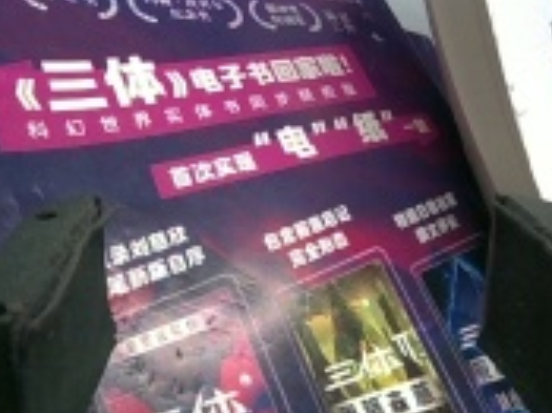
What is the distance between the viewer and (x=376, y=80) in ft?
0.783

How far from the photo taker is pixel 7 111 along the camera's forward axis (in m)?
0.156

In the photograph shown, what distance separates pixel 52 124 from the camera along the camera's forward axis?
0.532ft

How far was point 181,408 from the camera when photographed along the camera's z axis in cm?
14.1

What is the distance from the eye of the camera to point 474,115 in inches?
8.63

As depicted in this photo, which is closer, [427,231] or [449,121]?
[427,231]

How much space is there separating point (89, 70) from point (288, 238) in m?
0.068

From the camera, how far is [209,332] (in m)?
0.154

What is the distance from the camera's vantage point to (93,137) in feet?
0.548

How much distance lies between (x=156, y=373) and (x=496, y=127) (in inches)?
5.22

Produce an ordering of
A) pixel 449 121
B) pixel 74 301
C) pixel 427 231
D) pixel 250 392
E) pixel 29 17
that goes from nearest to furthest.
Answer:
pixel 74 301 → pixel 250 392 → pixel 29 17 → pixel 427 231 → pixel 449 121

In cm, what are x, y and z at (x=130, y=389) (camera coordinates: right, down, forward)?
(-3.0, 3.7, 13.8)

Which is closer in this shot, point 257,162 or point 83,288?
point 83,288

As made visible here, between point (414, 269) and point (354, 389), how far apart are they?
0.147ft

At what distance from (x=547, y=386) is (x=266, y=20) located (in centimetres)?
16.8

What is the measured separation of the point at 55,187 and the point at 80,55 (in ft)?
0.144

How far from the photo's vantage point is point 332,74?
8.96 inches

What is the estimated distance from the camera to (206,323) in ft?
0.508

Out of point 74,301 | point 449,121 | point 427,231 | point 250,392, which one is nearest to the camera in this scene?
point 74,301

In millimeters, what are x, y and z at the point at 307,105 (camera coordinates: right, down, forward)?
(9, -31, 213)

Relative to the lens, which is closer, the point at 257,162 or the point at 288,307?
the point at 288,307

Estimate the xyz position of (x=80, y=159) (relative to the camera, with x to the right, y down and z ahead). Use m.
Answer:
(-0.047, -0.011, 0.162)

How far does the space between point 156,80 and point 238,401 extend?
0.091 m
